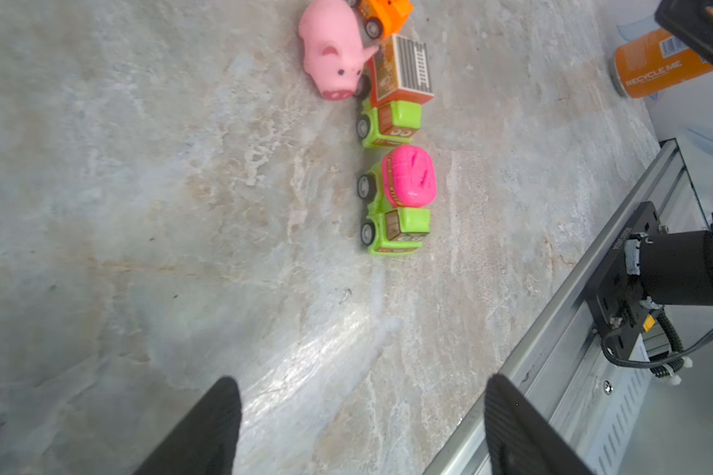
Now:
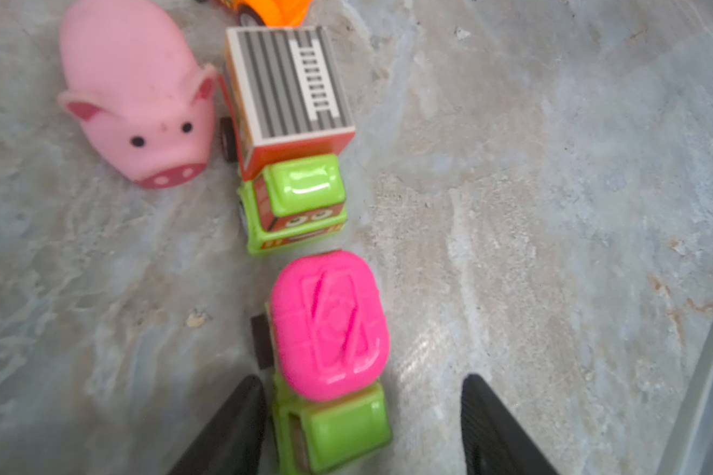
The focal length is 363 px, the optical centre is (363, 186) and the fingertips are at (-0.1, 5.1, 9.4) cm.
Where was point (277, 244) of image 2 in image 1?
[379, 143]
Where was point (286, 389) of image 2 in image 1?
[387, 201]
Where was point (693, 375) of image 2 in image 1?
[555, 294]
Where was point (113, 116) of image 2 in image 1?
[338, 57]
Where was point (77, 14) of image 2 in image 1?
[322, 4]
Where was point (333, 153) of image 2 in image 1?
[418, 105]
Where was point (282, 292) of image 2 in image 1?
[397, 155]
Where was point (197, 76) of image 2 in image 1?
[371, 50]
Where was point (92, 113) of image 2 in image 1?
[329, 52]
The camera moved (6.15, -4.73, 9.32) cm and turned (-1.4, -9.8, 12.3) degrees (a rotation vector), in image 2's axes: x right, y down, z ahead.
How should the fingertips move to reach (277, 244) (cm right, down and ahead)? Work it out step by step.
Same point in image 1: (379, 143)
Lens distortion: small
Corrected for the turn = (379, 143) rotated by (1.4, 9.8, -12.3) degrees = (431, 124)
Shift in x = 431 - 277 = 154 px
Pixels from centre = 431 - 363 = 68 px
Depth = (focal length × move right - pixels from centre × move ahead) / shift = (363 × 6.15 - 68 × 9.32) / 154 = (2232.45 - 633.76) / 154 = 1598.69 / 154 = 10.4 cm
Right of the camera ≈ -2.5 cm
Down from the camera ≈ 1.5 cm
Offset = (right, down, depth) - fingertips = (-2.5, 1.5, 10.4) - (-0.1, 5.1, 9.4) = (-2.4, -3.6, 1.0) cm
Between the fingers? no
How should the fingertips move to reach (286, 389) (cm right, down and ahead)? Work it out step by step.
Same point in image 1: (387, 201)
Lens distortion: small
Corrected for the turn = (387, 201) rotated by (1.4, 9.8, -12.3) degrees = (452, 180)
Shift in y = 180 - 389 = -209 px
Pixels from centre = 180 - 186 = -6 px
Depth = (focal length × move down - pixels from centre × move ahead) / shift = (363 × (-4.73) - (-6) × 9.32) / (-209) = (-1716.99 - (-55.92)) / (-209) = -1661.07 / (-209) = 7.9 cm
Right of the camera ≈ -1.7 cm
Down from the camera ≈ 4.1 cm
Offset = (right, down, depth) - fingertips = (-1.7, 4.1, 7.9) - (-0.1, 5.1, 9.4) = (-1.6, -1.0, -1.5) cm
Between the fingers? maybe
